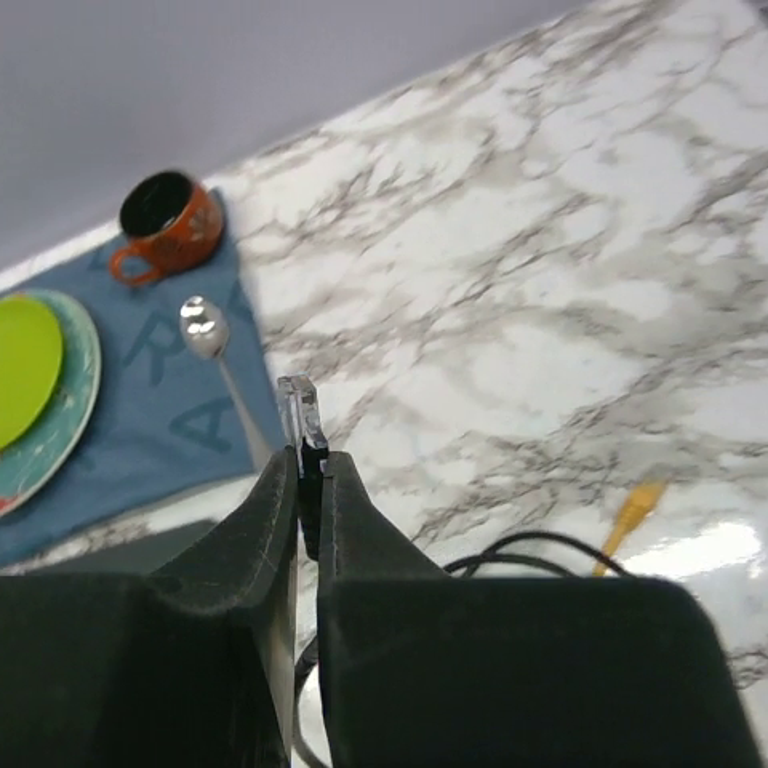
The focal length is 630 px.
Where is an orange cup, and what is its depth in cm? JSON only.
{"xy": [170, 220], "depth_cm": 55.3}
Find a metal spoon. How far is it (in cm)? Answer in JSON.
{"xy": [202, 320], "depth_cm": 50.8}
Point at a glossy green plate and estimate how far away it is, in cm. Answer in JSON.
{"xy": [0, 364], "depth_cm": 55.9}
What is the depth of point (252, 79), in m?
0.53
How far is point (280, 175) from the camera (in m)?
0.57
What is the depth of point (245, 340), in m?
0.50
